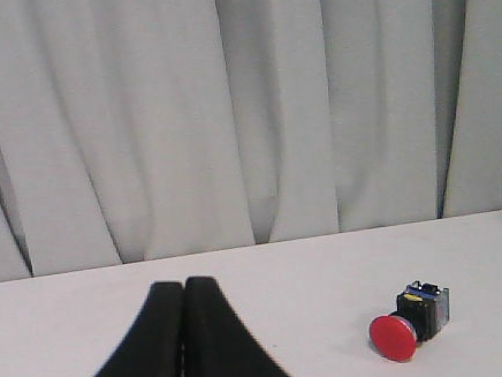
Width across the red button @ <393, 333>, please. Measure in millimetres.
roughly 39 millimetres
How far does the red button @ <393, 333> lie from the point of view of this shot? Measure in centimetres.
roughly 47.7 centimetres
